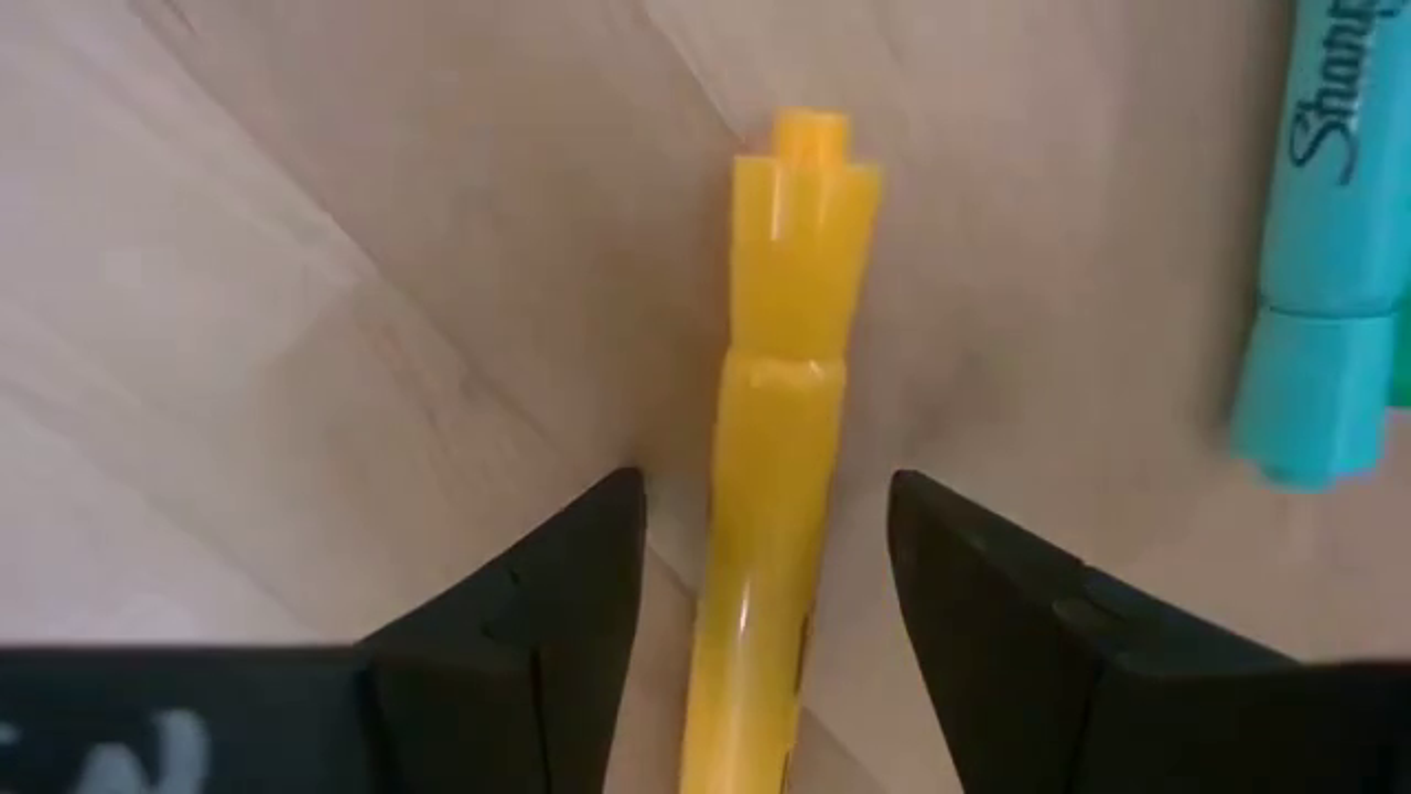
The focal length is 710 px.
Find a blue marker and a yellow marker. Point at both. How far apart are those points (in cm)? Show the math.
Blue marker: pixel (1334, 267), depth ≈ 9.8 cm
Yellow marker: pixel (805, 195), depth ≈ 8.3 cm
Gap across the image ≈ 7.6 cm
Depth gap = 9.8 − 8.3 = 1.5 cm
Straight-line distance = √(gap across the image² + depth gap²) = √(7.6² + 1.5²) = 7.7 cm
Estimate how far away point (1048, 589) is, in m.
0.069
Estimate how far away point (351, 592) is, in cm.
10.8
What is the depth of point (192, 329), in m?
0.093
